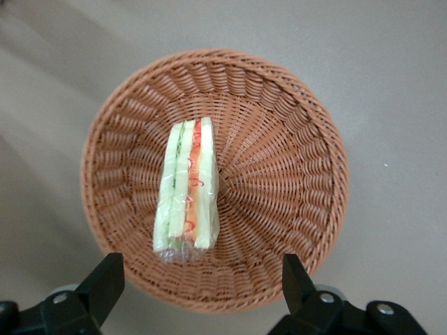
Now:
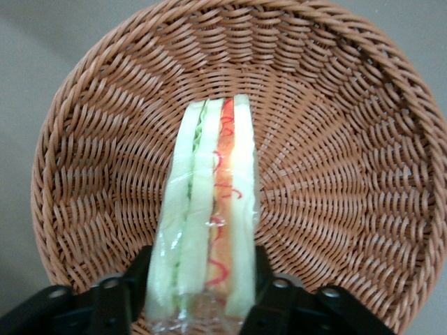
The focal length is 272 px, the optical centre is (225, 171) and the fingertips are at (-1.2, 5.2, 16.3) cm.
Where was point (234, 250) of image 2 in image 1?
[198, 214]
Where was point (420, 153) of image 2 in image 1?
[325, 150]
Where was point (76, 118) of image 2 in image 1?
[103, 141]
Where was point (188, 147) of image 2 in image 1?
[173, 156]
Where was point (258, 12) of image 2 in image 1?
[210, 65]
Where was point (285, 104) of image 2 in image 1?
[238, 119]
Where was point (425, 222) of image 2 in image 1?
[331, 194]
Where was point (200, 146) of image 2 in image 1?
[180, 155]
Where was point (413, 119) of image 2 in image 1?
[316, 127]
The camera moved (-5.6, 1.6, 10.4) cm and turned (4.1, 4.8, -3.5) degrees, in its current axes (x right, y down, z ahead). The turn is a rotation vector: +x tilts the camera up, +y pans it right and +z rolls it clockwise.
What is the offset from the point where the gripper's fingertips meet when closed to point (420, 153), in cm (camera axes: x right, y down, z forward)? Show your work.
Match in image 1: (325, 150)
Lens distortion: small
Corrected for the turn = (325, 150) rotated by (-4.1, -4.8, 3.5) degrees = (300, 175)
Shift in x = 300 - 420 = -120 px
Pixels from centre = 300 - 225 = 75 px
Depth = (focal length × move right - pixels from centre × move ahead) / shift = (272 × (-5.6) - 75 × 10.4) / (-120) = (-1523.2 - 780) / (-120) = -2303.2 / (-120) = 19.2 cm
Right of the camera ≈ 13.9 cm
Down from the camera ≈ -1.2 cm
Offset = (right, down, depth) - fingertips = (13.9, -1.2, 19.2) - (-1.2, 5.2, 16.3) = (15.1, -6.4, 2.9) cm
Would closing now pinch that exact spot? no
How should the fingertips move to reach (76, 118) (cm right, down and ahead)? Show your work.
Match in image 1: (103, 141)
Lens distortion: small
Corrected for the turn = (103, 141) rotated by (-4.1, -4.8, 3.5) degrees = (77, 151)
Shift in y = 151 - 118 = 33 px
Pixels from centre = 151 - 171 = -20 px
Depth = (focal length × move down - pixels from centre × move ahead) / shift = (272 × 1.6 - (-20) × 10.4) / 33 = (435.2 - (-208)) / 33 = 643.2 / 33 = 19.5 cm
Right of the camera = (x - centre x) × depth / focal length = (76 - 225) × 19.5 / 272 = -10.7 cm
Down from the camera = (y - centre y) × depth / focal length = (118 - 171) × 19.5 / 272 = -3.8 cm
Offset = (right, down, depth) - fingertips = (-10.7, -3.8, 19.5) - (-1.2, 5.2, 16.3) = (-9.5, -9.0, 3.2) cm
Would closing now pinch that exact spot? no
